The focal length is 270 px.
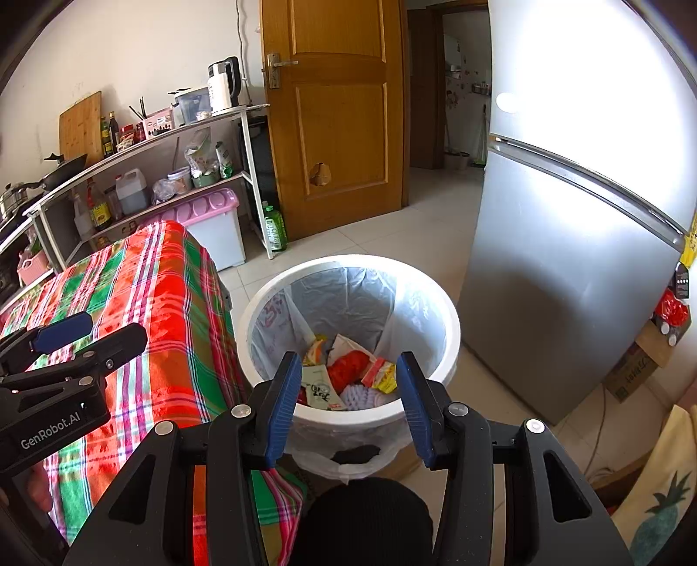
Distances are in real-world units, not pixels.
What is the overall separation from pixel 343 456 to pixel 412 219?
150.2cm

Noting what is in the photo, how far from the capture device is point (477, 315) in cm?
68.9

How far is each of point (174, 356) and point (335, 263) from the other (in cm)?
24.1

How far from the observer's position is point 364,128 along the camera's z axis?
1217 mm

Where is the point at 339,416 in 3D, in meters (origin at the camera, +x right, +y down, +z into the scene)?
(-0.006, 0.098, 0.197)

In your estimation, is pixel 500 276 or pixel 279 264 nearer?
pixel 500 276

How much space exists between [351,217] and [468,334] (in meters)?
0.977

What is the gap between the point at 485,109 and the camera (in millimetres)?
2552

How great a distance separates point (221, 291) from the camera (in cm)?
47.9

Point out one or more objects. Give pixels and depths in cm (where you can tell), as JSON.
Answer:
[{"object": "silver fridge", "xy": [566, 261], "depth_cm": 38.8}, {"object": "white trash bin", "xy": [453, 322], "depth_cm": 26.6}, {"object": "cardboard box", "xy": [636, 370]}]

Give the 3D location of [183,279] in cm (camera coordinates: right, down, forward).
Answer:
(-21.7, -1.8, 31.0)

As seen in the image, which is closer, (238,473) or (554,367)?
(238,473)

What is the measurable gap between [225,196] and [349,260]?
106.3 cm

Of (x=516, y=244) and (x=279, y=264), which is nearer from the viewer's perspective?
(x=516, y=244)

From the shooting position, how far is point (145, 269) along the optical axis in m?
0.307

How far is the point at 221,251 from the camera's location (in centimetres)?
113.2

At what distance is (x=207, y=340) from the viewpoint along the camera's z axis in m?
0.283

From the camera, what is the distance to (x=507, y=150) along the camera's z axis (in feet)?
1.432
